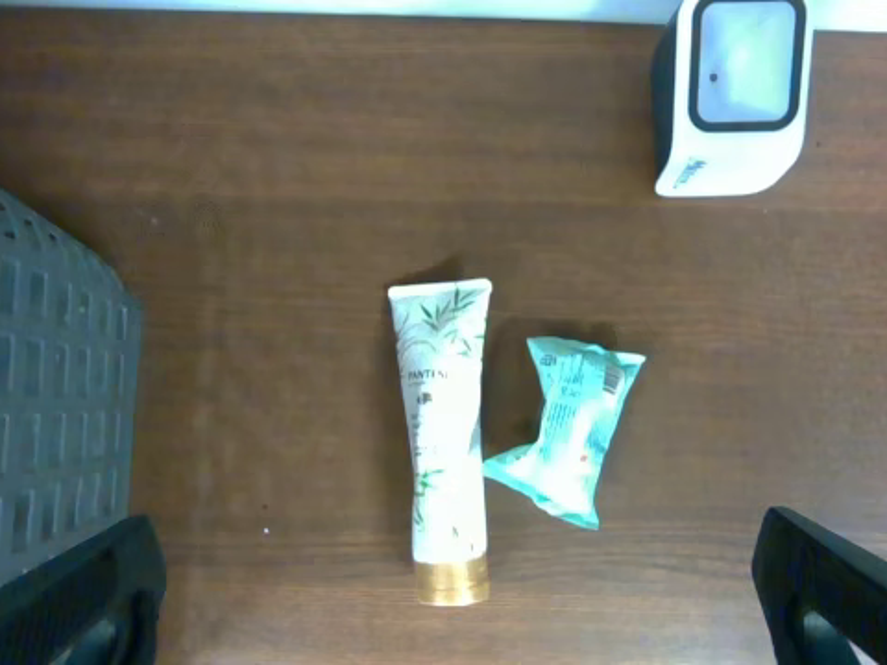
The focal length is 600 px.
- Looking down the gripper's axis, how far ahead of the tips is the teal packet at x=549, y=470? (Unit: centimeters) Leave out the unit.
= 23.4
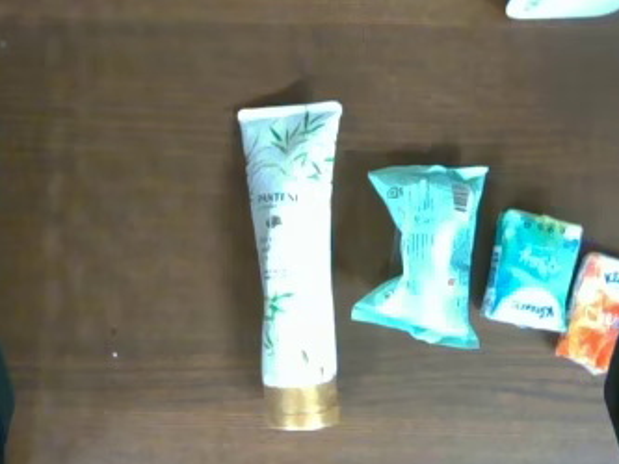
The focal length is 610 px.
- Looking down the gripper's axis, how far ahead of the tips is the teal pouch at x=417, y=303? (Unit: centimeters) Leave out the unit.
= 23.3
